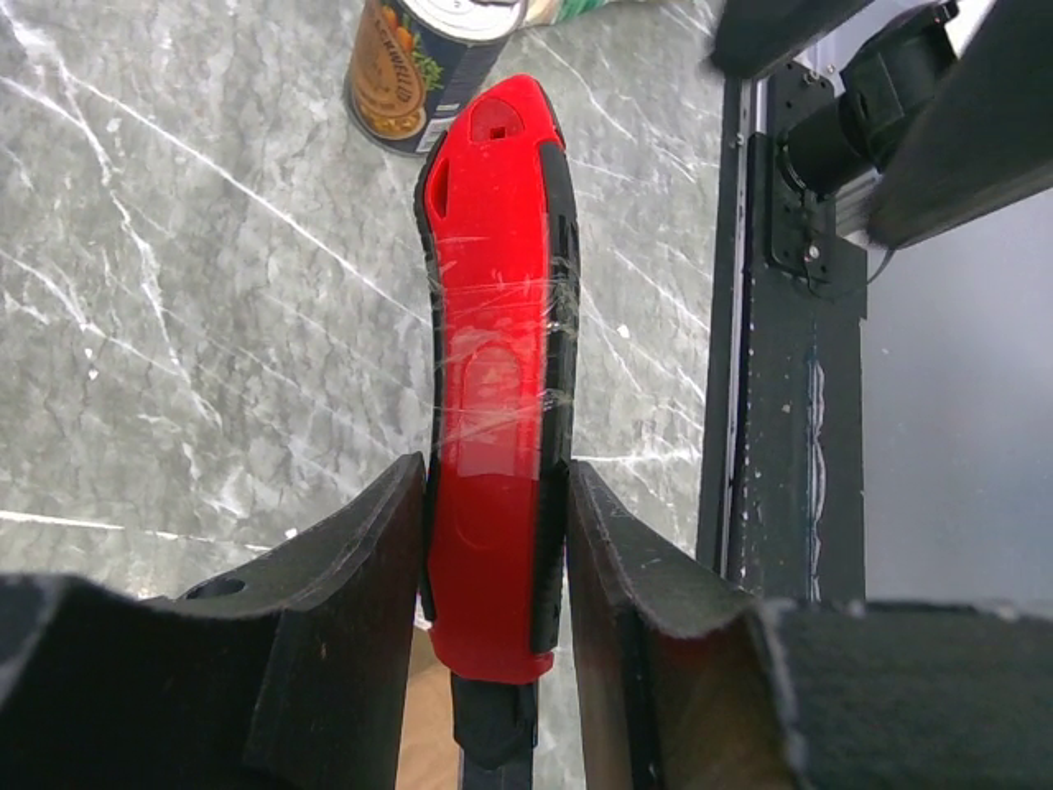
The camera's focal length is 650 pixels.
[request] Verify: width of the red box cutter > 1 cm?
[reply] Yes.
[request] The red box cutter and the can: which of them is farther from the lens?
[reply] can
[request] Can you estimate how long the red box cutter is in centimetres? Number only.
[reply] 14.0
